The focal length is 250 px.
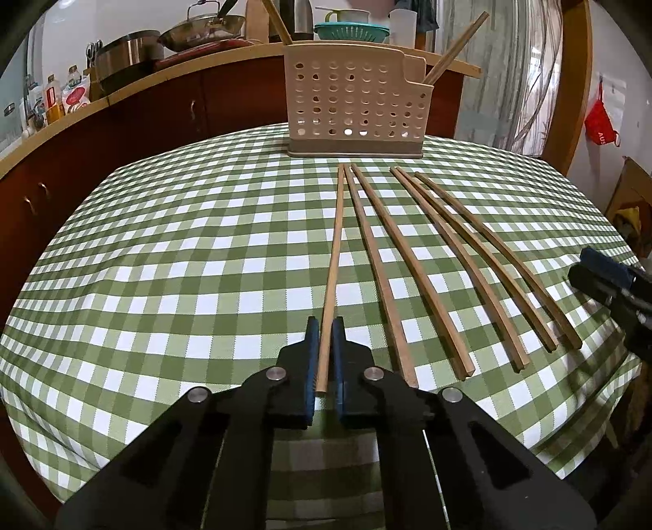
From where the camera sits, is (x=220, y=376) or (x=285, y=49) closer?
(x=220, y=376)

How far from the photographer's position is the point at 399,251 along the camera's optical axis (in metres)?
0.169

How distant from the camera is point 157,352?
0.114 m

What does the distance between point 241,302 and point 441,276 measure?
128 millimetres

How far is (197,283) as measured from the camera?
150mm

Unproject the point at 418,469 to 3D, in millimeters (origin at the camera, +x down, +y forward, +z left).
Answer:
(48, 40, -21)

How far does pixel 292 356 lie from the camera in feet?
0.291

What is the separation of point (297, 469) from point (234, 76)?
2.406ft

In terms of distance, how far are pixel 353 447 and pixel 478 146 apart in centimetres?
50.9

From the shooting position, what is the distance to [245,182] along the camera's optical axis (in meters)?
0.248

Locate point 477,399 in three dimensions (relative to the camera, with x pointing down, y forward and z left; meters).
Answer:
(0.069, 0.096, -0.076)

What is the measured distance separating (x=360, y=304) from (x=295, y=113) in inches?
9.30

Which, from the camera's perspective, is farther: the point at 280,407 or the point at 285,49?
the point at 285,49

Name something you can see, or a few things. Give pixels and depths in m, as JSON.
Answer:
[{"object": "green checked tablecloth", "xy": [163, 245], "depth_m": 0.176}, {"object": "beige perforated utensil holder", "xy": [355, 102], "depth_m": 0.245}]

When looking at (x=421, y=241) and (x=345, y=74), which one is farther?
(x=345, y=74)

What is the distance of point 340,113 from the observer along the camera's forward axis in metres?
0.255

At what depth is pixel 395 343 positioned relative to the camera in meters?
0.119

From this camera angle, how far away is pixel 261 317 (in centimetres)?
13.4
